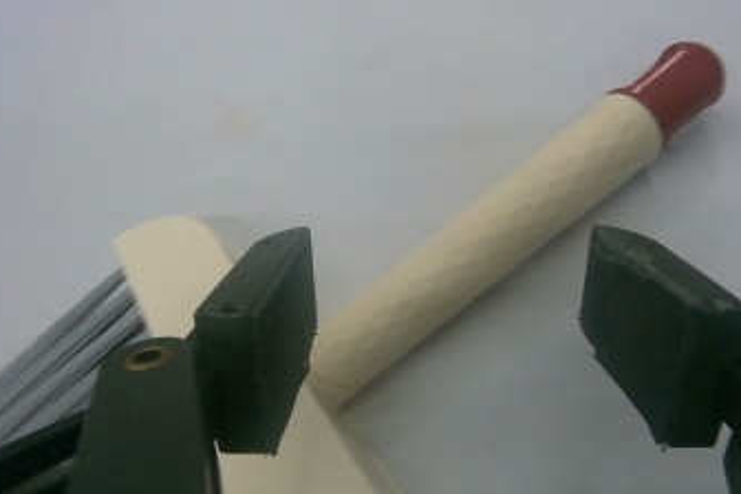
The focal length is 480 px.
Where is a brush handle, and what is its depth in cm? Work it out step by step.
Pixel: (609, 144)
Edges: (312, 385), (714, 58)
Apparent span = √((714 - 312)² + (385 - 58)²) = 518 px
Physical span ≈ 14.5 cm
Distance = focal length × physical span / apparent span = 480 × 14.5 / 518 = 13.4 cm
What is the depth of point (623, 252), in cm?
8.7
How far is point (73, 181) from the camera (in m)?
0.210
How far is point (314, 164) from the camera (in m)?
0.181
